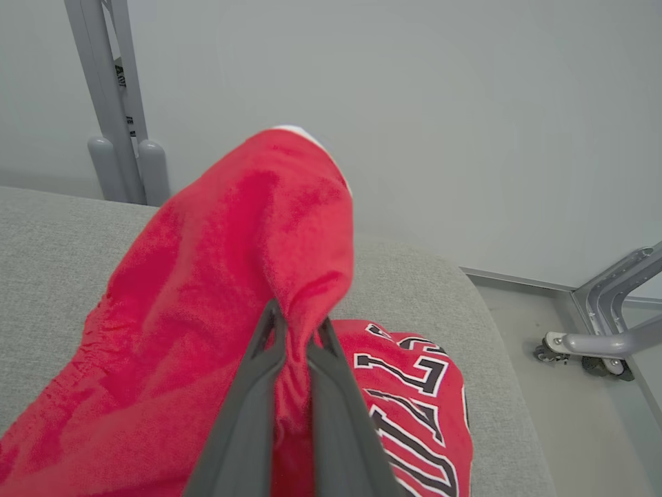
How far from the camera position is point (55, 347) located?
0.182 m

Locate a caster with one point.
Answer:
(595, 366)

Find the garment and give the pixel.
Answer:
(235, 276)

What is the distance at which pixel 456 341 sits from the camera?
0.974 feet

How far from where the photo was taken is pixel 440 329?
0.995 ft

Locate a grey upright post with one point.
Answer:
(114,103)

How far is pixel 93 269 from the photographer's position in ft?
0.767

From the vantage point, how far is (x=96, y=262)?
0.239m

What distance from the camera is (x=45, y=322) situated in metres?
0.191

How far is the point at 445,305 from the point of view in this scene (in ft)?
1.081

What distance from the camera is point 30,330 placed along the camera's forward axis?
0.602ft
